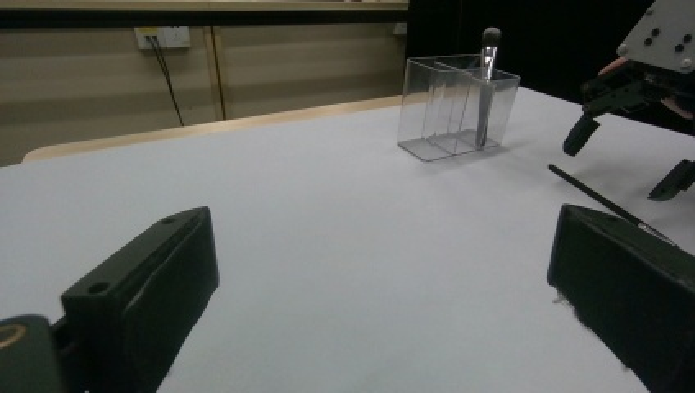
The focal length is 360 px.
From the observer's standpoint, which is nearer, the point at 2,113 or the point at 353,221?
the point at 353,221

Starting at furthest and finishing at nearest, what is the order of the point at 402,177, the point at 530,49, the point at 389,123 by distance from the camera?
the point at 530,49
the point at 389,123
the point at 402,177

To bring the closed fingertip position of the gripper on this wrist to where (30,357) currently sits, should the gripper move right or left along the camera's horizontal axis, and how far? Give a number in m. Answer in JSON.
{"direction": "left", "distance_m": 0.051}

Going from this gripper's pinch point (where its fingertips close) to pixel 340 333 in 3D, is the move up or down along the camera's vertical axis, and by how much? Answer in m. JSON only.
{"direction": "down", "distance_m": 0.071}

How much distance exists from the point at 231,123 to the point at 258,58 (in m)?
1.087

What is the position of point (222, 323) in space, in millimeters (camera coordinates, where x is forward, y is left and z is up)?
(207, 73, -74)

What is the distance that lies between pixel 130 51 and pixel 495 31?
127.3 centimetres

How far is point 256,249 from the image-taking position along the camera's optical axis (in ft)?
0.860

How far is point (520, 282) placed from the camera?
0.247 metres

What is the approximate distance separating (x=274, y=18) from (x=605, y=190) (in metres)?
1.013

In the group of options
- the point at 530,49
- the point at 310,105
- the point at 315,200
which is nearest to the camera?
the point at 315,200

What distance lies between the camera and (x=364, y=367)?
188 mm

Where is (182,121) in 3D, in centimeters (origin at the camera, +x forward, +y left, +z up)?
(143.8, 67.1, 30.6)

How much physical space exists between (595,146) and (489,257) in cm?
31.1

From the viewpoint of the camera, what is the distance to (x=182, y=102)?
1.402 meters

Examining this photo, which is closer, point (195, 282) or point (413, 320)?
point (195, 282)

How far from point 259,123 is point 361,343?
412mm

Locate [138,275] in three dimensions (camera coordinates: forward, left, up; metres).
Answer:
(0.061, 0.036, -0.013)

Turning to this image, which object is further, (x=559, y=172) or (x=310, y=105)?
(x=310, y=105)

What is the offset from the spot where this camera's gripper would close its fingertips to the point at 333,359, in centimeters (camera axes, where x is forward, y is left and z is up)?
(7.7, 1.7, -8.0)

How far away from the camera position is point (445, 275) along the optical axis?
24.9cm

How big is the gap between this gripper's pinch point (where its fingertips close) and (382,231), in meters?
0.177

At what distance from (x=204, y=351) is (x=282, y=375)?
4.6 centimetres

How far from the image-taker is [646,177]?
390 millimetres

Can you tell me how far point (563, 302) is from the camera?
0.234m

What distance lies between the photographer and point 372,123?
0.495 m

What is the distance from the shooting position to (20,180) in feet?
1.072
